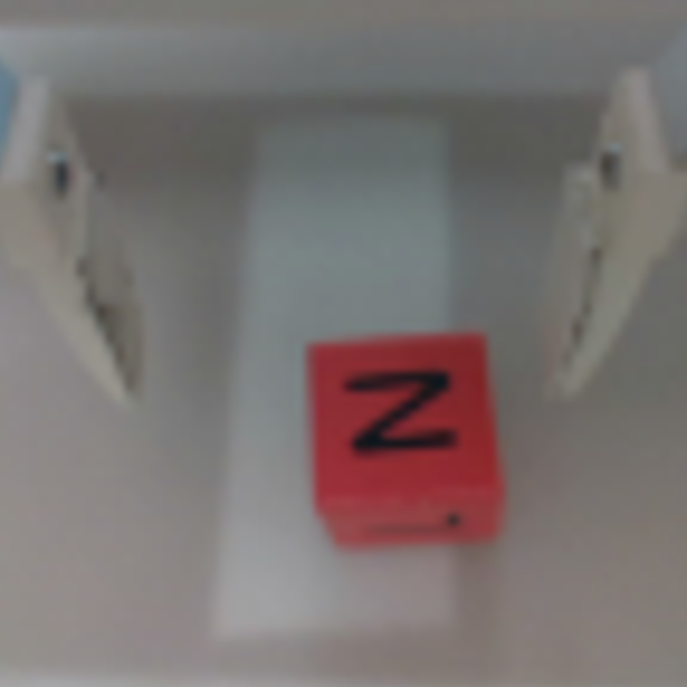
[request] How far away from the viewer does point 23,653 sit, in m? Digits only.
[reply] 0.209
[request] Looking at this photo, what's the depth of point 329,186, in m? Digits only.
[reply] 0.259
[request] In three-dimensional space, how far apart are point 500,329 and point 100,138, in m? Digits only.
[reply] 0.120
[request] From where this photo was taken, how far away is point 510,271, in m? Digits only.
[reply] 0.244
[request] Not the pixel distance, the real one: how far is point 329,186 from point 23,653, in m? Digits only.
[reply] 0.131
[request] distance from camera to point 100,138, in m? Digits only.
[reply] 0.272
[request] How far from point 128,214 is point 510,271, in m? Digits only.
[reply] 0.098
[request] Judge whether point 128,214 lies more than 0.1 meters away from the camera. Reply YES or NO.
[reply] YES
